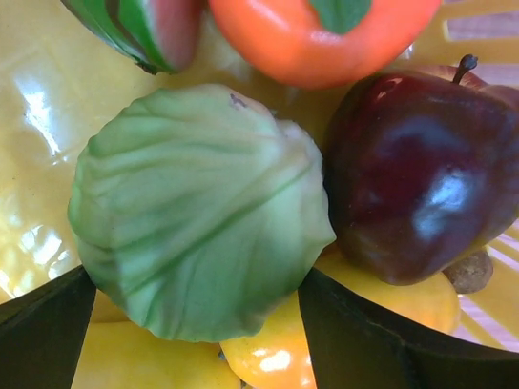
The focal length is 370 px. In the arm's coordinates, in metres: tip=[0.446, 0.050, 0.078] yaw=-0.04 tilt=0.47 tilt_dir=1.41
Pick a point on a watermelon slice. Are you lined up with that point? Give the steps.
Watermelon slice: at (154, 32)
Spot straight below the gripper: (195, 275)
Gap right in the picture ≈ -0.012 m
Gap up in the picture ≈ 0.088 m
Picture right, in the arm's axes = (cos(yaw), sin(yaw)) = (cos(-0.04), sin(-0.04)) = (0.999, -0.040)
Picture up, in the arm's axes = (-sin(yaw), cos(yaw)) = (0.040, 0.999)
Move = gap right × picture right + gap up × picture up = -0.012 × (0.999, -0.040) + 0.088 × (0.040, 0.999) = (-0.008, 0.088) m
New position = tip + move = (0.446, 0.050) + (-0.008, 0.088) = (0.438, 0.138) m
Distance to move = √((-0.008)² + 0.088²) = 0.088 m
Lined up (within 0.02 m)? 0.088 ≥ 0.02, so no
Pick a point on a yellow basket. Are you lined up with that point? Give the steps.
Yellow basket: at (14, 85)
Spot straight below the gripper: (195, 275)
Gap right in the picture ≈ -0.078 m
Gap up in the picture ≈ 0.071 m
Picture right, in the arm's axes = (cos(yaw), sin(yaw)) = (cos(-0.04), sin(-0.04)) = (0.999, -0.040)
Picture up, in the arm's axes = (-sin(yaw), cos(yaw)) = (0.040, 0.999)
Move = gap right × picture right + gap up × picture up = -0.078 × (0.999, -0.040) + 0.071 × (0.040, 0.999) = (-0.075, 0.074) m
New position = tip + move = (0.446, 0.050) + (-0.075, 0.074) = (0.371, 0.124) m
Distance to move = √((-0.075)² + 0.074²) = 0.105 m
Lined up (within 0.02 m)? 0.105 ≥ 0.02, so no
